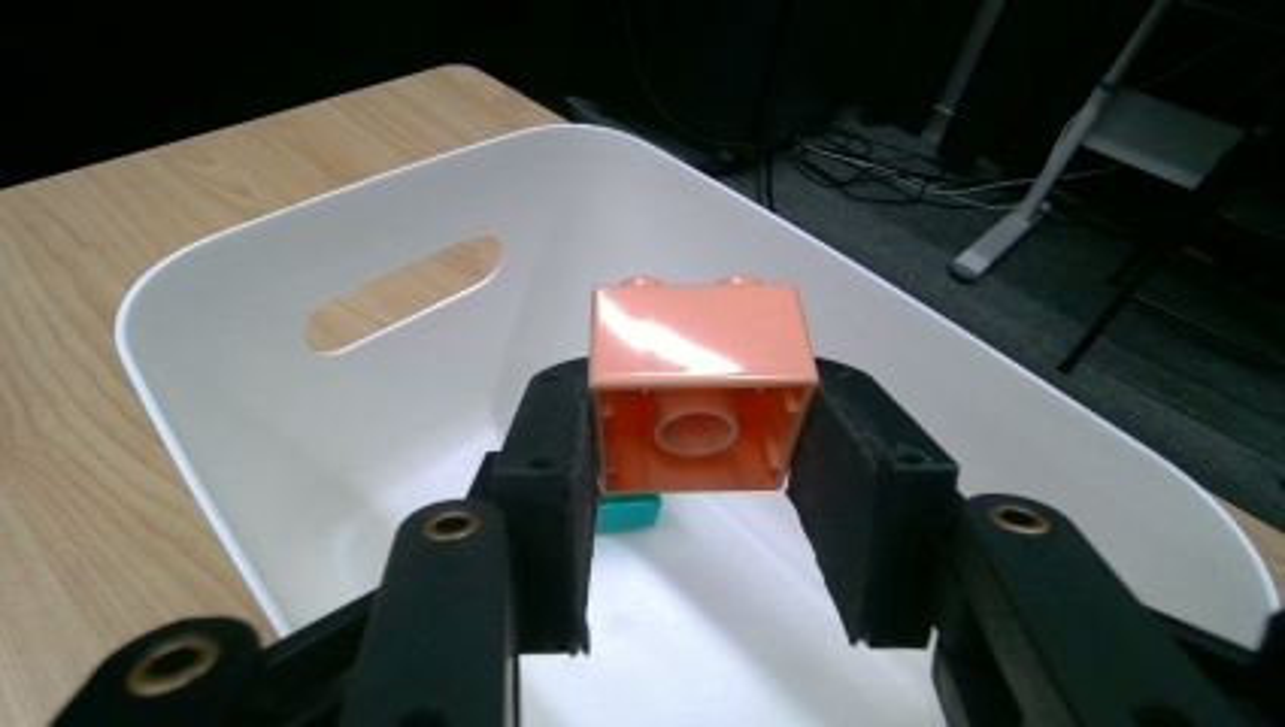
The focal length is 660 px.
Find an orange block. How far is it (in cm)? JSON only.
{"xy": [701, 365], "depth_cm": 9.1}
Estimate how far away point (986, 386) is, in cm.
19.6
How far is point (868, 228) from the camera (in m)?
1.701
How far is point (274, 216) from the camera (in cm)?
19.2
